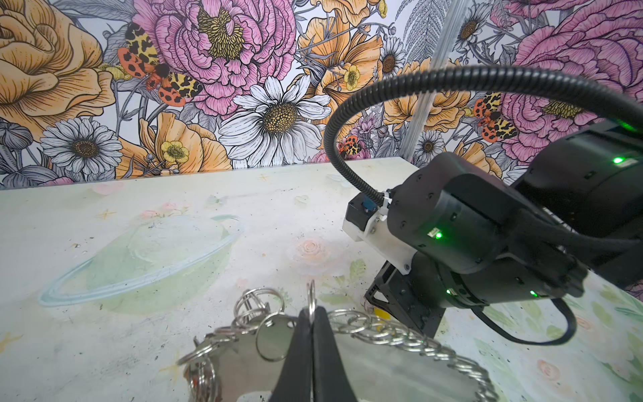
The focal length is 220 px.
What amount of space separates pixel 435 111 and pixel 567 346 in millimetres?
723

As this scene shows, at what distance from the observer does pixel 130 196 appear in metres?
0.476

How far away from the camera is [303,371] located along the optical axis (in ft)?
0.207

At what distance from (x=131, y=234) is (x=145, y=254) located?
0.196 ft

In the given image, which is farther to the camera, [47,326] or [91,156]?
[91,156]

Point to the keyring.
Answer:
(398, 341)

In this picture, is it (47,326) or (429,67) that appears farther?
(429,67)

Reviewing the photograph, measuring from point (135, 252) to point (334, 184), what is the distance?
1.514 feet

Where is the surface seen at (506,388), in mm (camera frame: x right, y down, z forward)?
(239, 226, 280)

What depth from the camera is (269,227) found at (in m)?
0.457

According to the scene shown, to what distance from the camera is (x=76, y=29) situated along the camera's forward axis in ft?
1.347

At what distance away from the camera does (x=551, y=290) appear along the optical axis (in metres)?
0.150

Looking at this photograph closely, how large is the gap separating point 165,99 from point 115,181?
20.7cm

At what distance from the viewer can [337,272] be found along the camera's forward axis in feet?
1.274

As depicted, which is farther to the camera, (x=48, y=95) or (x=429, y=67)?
(x=429, y=67)

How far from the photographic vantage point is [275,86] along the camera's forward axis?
2.012ft

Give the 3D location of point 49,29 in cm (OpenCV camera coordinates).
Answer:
(-46.6, -27.0, 39.6)

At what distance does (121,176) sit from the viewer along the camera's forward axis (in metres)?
0.554
